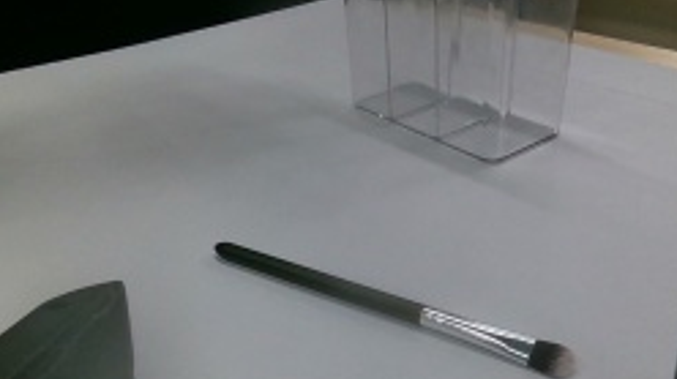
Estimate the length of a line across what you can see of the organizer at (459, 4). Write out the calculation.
Actual size ~ 12.9 cm
Edge pixels: (350, 50), (569, 50)
Size in pixels = 569 - 350 = 219 px
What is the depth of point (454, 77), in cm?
30.6
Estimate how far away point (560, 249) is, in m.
0.25
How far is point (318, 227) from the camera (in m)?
0.28
